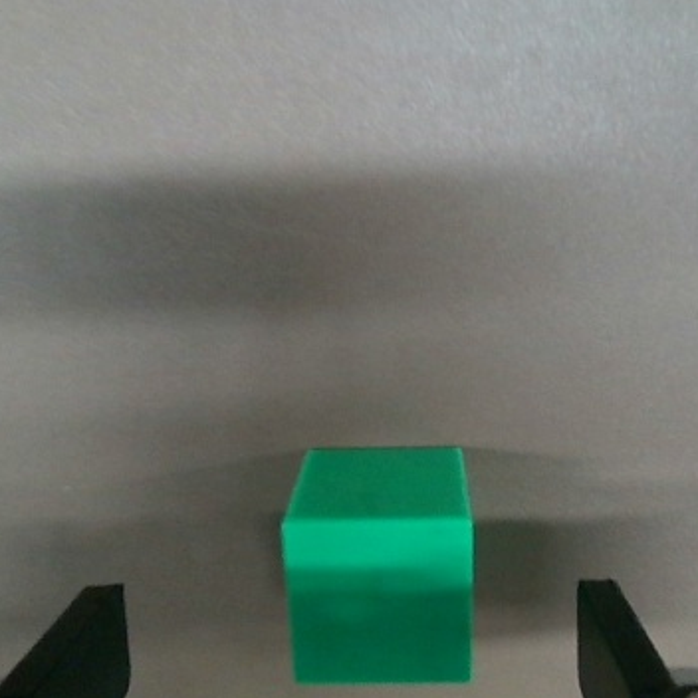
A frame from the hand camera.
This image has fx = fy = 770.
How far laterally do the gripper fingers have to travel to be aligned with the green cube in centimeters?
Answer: right: 0.6cm
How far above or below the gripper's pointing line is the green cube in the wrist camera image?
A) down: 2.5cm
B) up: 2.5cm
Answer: B) up: 2.5cm
